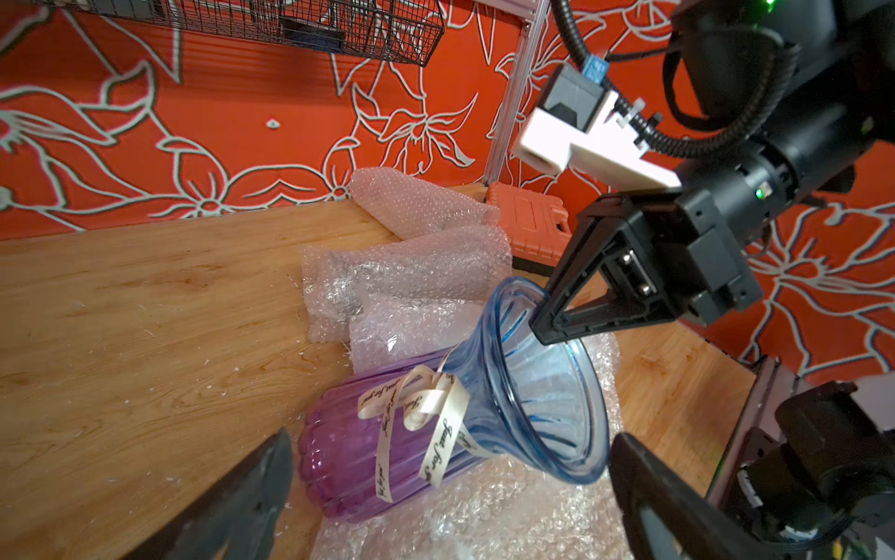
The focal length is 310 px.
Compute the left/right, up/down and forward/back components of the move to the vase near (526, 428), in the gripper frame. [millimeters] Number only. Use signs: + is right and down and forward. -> (33, 32, 31)
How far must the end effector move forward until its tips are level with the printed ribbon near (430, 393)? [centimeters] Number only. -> 4.9
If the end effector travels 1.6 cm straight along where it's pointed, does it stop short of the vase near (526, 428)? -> yes
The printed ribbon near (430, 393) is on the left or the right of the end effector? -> left
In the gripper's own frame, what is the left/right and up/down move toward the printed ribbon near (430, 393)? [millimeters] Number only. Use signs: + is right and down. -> (-11, 30)
